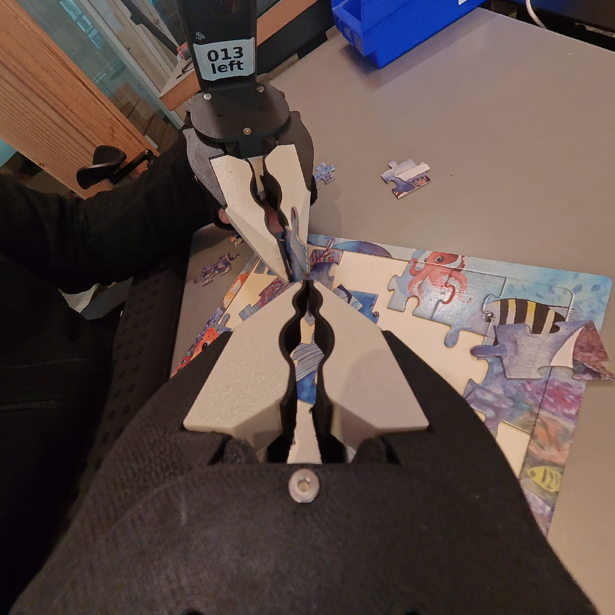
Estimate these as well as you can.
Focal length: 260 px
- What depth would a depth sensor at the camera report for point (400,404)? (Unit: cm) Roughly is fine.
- Around 7 cm.
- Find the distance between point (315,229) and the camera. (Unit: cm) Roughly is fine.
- Around 29 cm.
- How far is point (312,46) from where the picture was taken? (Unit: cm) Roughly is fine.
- Around 60 cm.
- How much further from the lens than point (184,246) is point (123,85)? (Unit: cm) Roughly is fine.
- Around 298 cm.
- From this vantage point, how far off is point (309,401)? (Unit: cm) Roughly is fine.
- Around 20 cm.
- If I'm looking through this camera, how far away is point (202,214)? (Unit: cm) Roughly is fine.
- Around 33 cm.
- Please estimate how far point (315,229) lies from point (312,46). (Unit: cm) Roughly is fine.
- Around 60 cm.
